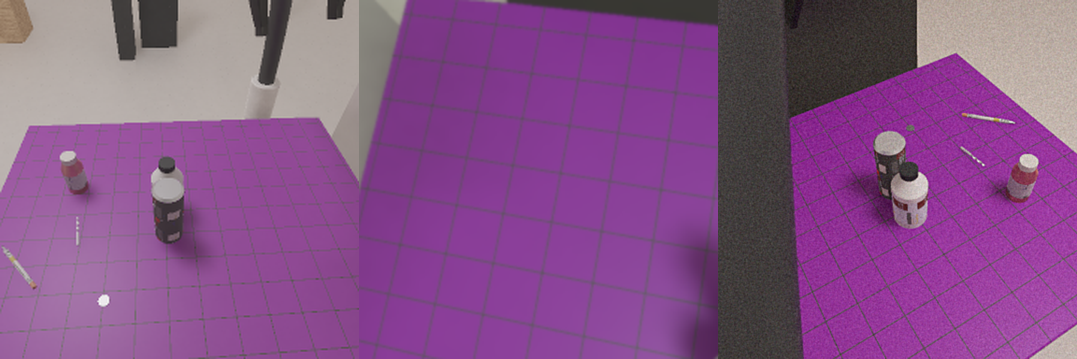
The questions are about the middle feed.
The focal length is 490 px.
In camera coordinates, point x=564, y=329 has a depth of 50.4 cm.
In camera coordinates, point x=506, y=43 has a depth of 56.4 cm.
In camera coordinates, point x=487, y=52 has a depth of 56.7 cm.
